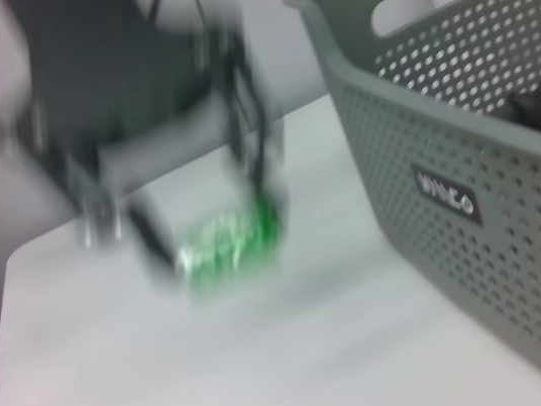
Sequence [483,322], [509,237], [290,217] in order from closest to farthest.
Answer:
1. [509,237]
2. [483,322]
3. [290,217]

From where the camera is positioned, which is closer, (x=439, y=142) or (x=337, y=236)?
(x=439, y=142)

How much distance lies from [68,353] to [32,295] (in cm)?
13.1

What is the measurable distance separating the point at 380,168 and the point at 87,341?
281mm

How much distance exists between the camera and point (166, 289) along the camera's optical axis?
52.2cm

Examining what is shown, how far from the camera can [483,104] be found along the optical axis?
49.6 centimetres

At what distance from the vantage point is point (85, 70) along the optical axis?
0.29 m

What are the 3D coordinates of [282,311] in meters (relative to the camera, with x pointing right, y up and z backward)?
(0.008, -0.078, -0.441)

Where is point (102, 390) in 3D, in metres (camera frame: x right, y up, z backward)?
(-0.121, -0.135, -0.442)

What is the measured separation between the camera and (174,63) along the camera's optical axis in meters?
0.30

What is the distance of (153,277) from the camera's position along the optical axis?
1.786ft

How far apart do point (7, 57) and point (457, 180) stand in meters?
0.55

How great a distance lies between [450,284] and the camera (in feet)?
1.21

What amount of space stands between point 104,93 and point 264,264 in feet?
0.78

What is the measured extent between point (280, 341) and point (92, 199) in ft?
0.56

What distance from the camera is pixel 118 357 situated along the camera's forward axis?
0.47 meters

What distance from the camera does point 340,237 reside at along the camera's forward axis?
490mm

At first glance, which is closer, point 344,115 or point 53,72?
point 53,72

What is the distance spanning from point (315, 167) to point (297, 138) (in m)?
0.08

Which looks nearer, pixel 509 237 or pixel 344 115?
pixel 509 237

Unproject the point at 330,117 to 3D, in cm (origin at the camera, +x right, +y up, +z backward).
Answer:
(6.7, 9.6, -68.9)

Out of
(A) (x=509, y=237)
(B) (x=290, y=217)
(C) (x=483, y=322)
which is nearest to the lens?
(A) (x=509, y=237)

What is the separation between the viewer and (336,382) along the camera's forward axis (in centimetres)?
36.9
